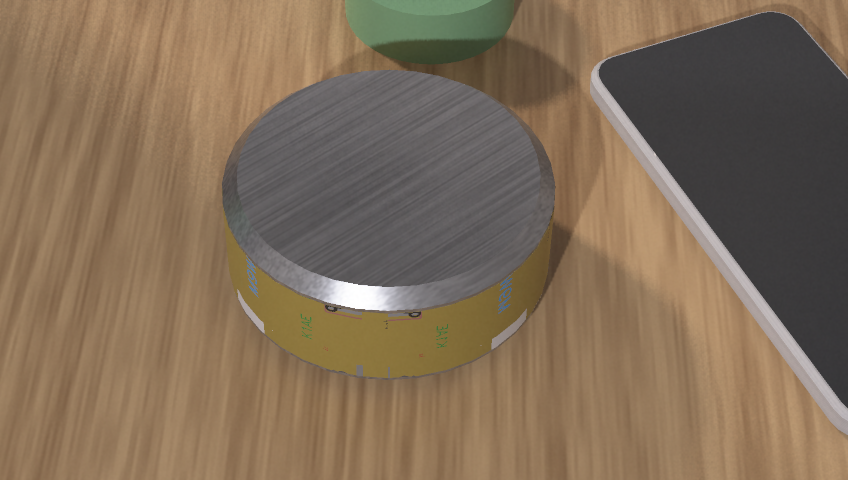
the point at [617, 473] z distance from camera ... 425 millimetres
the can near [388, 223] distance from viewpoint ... 432 millimetres
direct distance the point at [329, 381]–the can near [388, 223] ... 44 millimetres
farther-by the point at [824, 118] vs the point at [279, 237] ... 70 millimetres
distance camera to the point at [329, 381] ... 443 millimetres
